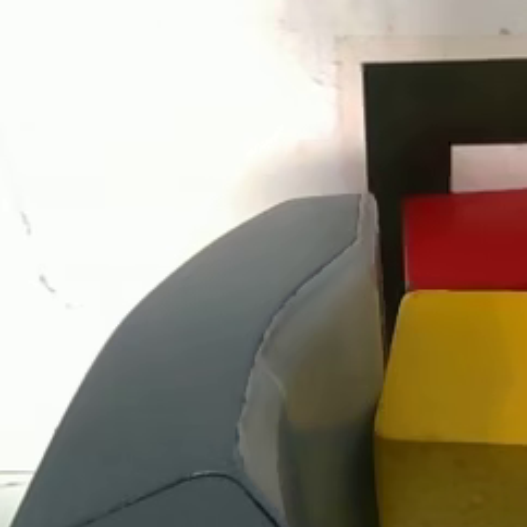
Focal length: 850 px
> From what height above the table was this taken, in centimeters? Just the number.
16.9
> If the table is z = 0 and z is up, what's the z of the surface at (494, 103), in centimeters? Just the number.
0.0
